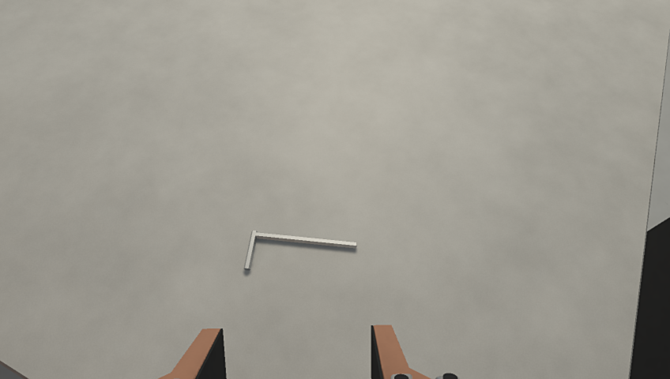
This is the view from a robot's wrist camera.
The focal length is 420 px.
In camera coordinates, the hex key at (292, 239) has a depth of 32.9 cm.
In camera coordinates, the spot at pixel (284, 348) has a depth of 29.2 cm.
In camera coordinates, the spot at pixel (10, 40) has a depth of 43.4 cm.
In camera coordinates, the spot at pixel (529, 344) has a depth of 29.9 cm.
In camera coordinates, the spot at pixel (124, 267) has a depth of 31.8 cm.
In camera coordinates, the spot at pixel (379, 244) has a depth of 33.4 cm.
